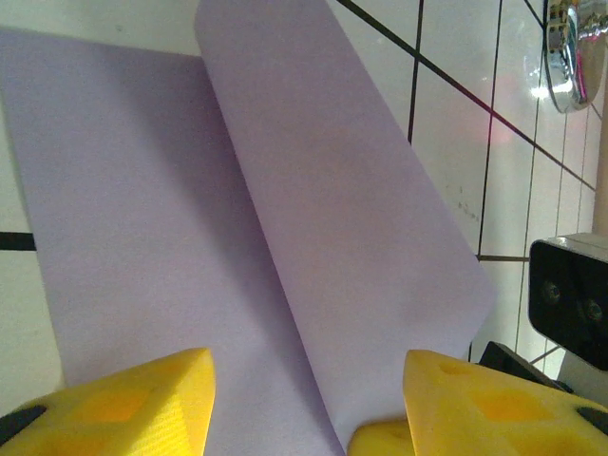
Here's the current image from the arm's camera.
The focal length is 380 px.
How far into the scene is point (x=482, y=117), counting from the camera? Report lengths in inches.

It's 9.7 in away.

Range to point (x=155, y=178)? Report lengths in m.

Depth: 0.102 m.

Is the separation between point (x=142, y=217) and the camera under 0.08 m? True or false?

False.

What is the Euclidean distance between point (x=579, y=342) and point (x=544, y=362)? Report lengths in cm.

The distance is about 31.4 cm.

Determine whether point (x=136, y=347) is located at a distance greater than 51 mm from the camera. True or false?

True.

